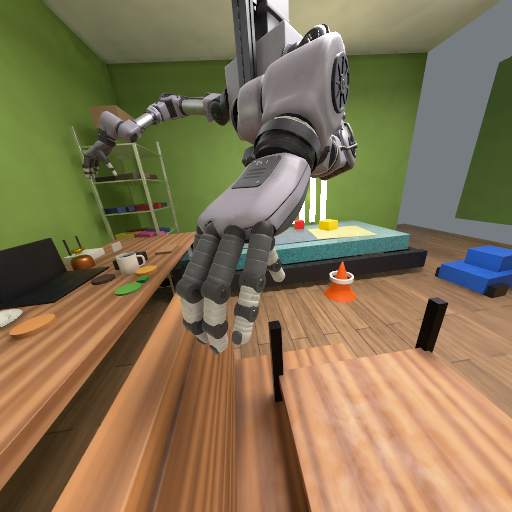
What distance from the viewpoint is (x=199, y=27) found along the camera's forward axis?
1.86 metres

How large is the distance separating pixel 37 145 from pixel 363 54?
12.278ft

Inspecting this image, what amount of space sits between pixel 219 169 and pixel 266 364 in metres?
2.73

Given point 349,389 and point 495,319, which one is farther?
point 495,319

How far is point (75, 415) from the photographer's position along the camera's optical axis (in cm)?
104.8

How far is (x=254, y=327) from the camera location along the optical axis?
62.53 inches

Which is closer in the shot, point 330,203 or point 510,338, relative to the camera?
point 510,338

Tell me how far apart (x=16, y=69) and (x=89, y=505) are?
235.9cm

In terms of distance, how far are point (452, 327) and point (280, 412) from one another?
1672mm

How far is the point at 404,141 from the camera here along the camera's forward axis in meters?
2.91

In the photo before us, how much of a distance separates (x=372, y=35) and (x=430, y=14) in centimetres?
52.2

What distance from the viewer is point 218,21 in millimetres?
1809

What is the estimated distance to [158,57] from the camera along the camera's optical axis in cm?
220.8

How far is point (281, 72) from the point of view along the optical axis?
174 millimetres

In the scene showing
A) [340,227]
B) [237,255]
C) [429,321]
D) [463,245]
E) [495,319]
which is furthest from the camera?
[463,245]

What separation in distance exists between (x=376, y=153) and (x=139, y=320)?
12.953 ft

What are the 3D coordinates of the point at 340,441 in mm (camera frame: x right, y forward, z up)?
(176, 386, -387)

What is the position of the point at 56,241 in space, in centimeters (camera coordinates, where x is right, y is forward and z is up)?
(-148.8, 138.0, 10.8)

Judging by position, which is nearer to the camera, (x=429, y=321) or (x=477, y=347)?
(x=429, y=321)

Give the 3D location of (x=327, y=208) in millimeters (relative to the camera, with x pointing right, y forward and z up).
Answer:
(1211, 3136, 805)

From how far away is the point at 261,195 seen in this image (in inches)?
5.19

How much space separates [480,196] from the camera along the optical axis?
4.09 metres

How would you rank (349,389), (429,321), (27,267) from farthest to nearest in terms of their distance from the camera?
(27,267)
(429,321)
(349,389)
